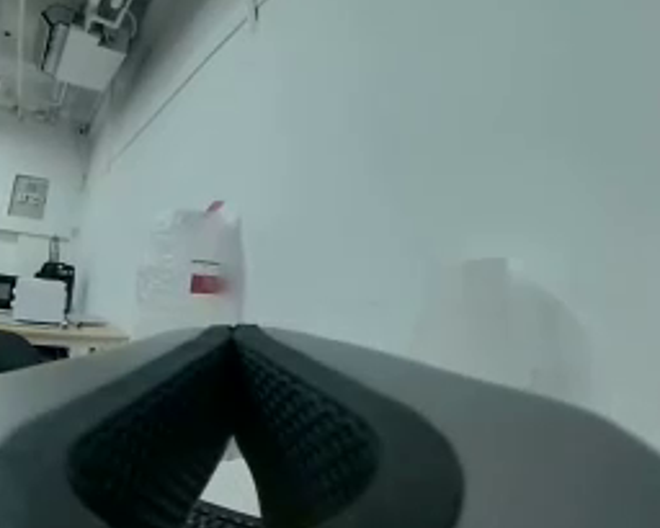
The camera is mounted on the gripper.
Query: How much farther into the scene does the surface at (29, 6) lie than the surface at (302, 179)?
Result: 120 centimeters
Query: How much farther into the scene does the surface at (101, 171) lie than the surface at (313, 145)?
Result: 261 centimeters
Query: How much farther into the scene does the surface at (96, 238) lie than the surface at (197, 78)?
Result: 173 centimeters
